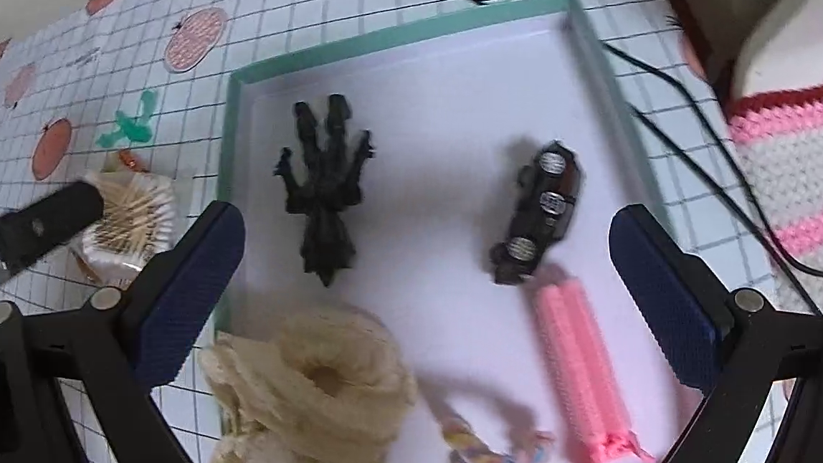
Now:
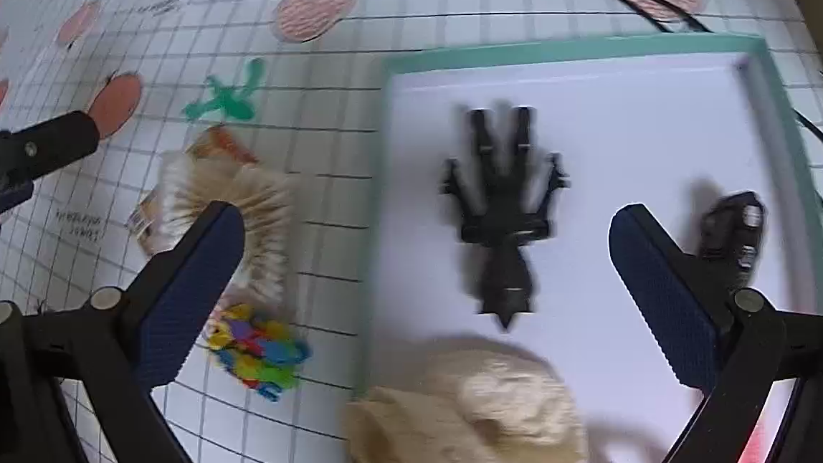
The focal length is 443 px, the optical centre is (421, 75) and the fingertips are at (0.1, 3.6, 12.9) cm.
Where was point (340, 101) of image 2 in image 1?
[211, 115]
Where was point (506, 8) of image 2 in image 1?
[343, 14]
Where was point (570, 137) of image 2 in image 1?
[389, 115]
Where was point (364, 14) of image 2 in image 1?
[231, 40]
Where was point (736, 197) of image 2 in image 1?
[545, 147]
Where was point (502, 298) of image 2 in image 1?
[321, 257]
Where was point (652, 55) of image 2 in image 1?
[468, 30]
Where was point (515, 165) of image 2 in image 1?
[331, 144]
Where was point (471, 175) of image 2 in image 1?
[297, 157]
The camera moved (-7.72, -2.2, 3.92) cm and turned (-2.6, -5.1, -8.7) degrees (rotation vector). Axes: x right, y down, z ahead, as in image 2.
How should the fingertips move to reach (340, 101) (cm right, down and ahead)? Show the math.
In image 1: (211, 115)
Lens distortion: too large to triangulate
Estimated depth: about 27.0 cm
Right of the camera = (x - centre x) * depth / focal length = (340 - 421) * 27.0 / 443 = -4.9 cm
Down from the camera = (y - centre y) * depth / focal length = (101 - 75) * 27.0 / 443 = 1.6 cm
Offset = (right, down, depth) - fingertips = (-4.9, 1.6, 27.0) - (0.1, 3.6, 12.9) = (-5.0, -2.0, 14.1) cm
Between the fingers? no
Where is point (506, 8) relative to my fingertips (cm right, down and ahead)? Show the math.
In image 1: (343, 14)
Lens distortion: small
Corrected for the turn = (343, 14) rotated by (2.6, 5.1, 8.7) degrees = (394, -14)
Disparity in x = 394 - 506 = -112 px
Pixels from centre = 394 - 421 = -27 px
Depth = (focal length * move right - pixels from centre * move ahead) / disparity = (443 * (-7.72) - (-27) * 3.92) / (-112) = (-3419.96 - (-105.84)) / (-112) = -3314.12 / (-112) = 29.6 cm
Right of the camera: about 5.8 cm
Down from the camera: about -4.6 cm
Offset = (right, down, depth) - fingertips = (5.8, -4.6, 29.6) - (0.1, 3.6, 12.9) = (5.7, -8.2, 16.7) cm
Between the fingers? no
